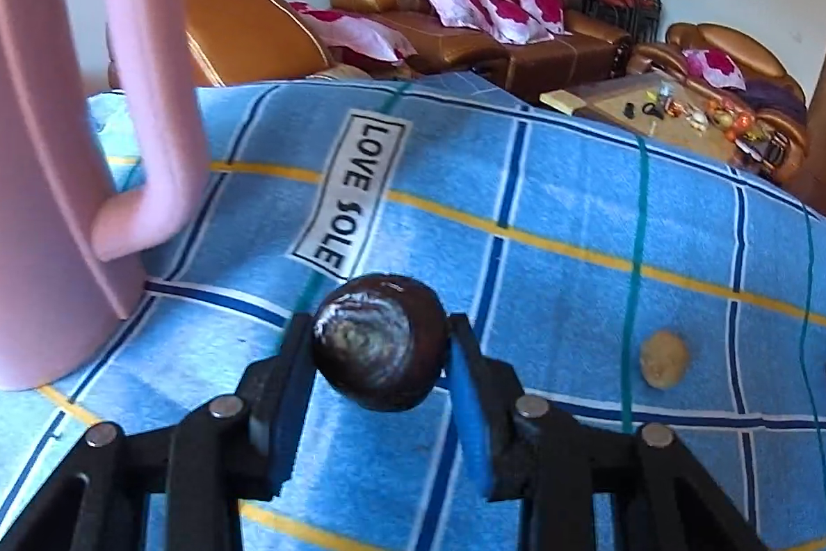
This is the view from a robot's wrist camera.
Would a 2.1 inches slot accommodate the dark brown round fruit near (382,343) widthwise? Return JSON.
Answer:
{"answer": true}
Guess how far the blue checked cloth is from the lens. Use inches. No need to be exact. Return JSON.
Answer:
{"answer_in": 8}
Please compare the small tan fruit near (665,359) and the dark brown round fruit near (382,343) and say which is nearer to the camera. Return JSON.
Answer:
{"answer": "dark brown round fruit"}
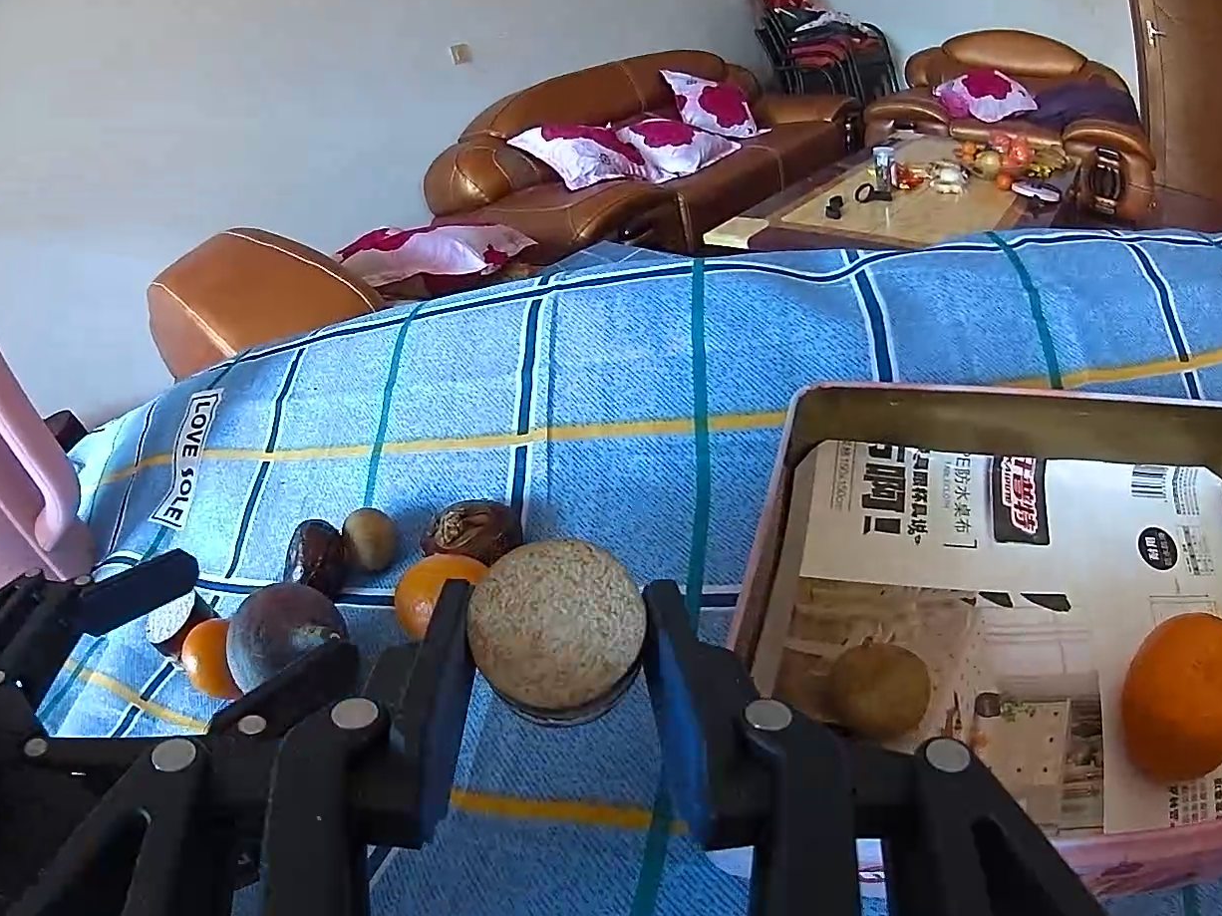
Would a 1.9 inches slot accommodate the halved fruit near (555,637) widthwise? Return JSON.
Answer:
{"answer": true}
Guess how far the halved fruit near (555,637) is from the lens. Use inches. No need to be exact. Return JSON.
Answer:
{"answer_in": 4}
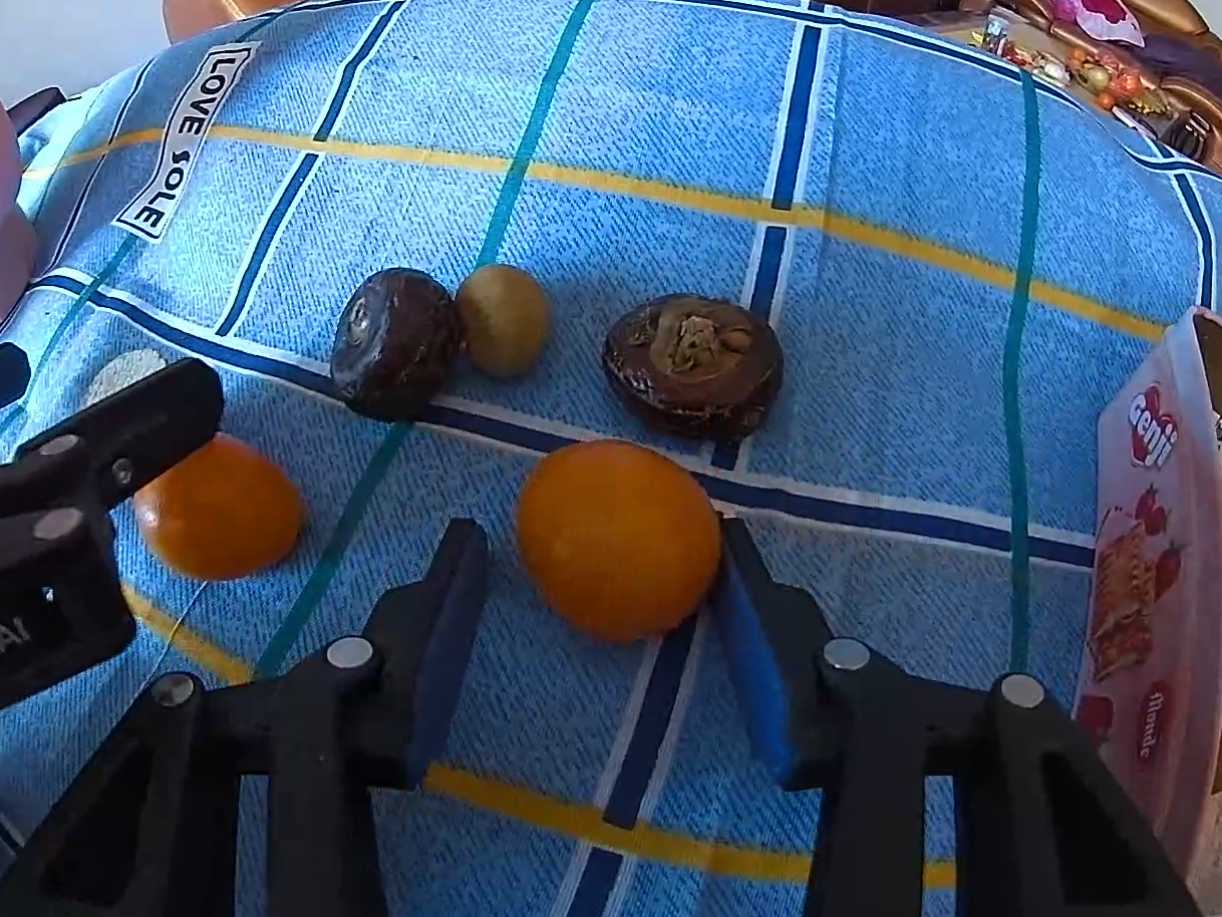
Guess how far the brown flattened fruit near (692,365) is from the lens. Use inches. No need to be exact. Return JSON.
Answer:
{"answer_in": 5}
